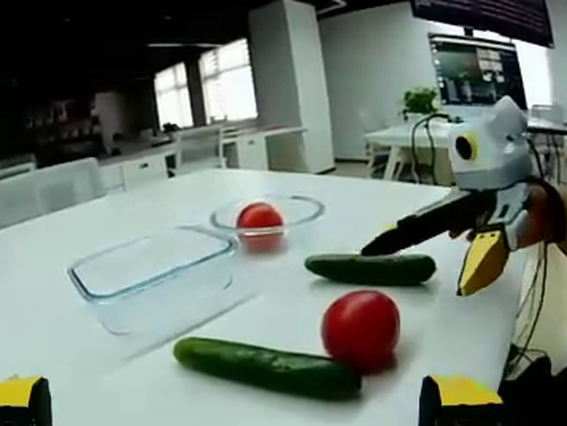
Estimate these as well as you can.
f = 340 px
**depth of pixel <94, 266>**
14.7 inches

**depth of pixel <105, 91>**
144.8 inches

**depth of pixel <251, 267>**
18.2 inches

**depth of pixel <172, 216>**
29.4 inches

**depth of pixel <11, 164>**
103.4 inches

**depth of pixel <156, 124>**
167.6 inches

